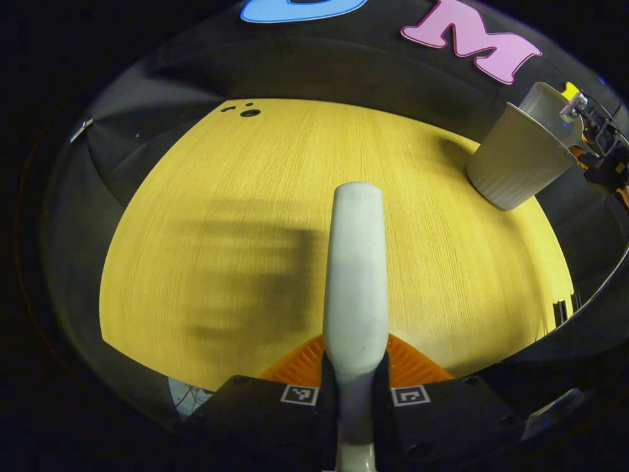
proximity winner the worktop located at (228, 164) vs the broom located at (354, 275) ... broom
the spot at pixel (492, 194) z distance from camera (cm) ... 32.8
measured depth of the desktop located at (209, 196) (cm) ... 31.4
the spot at pixel (503, 232) distance from lens (cm) ... 30.9
